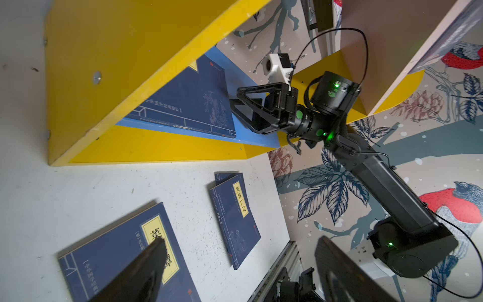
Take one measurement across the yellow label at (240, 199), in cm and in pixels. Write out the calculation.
Physical size ≈ 9.3 cm
Endpoints: (235, 183), (245, 215)
Apparent size = √((245 − 235)² + (215 − 183)²) = 34 px
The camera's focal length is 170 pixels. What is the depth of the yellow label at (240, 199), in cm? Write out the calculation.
Distance = focal length × physical size ÷ apparent size = 170 × 9.3 ÷ 34 = 46.5 cm
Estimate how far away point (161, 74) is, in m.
0.111
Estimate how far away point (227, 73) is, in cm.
37.5
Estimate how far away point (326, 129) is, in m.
0.340
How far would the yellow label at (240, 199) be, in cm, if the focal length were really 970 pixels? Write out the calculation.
Distance = focal length × physical size ÷ apparent size = 970 × 9.3 ÷ 34 = 265.3 cm
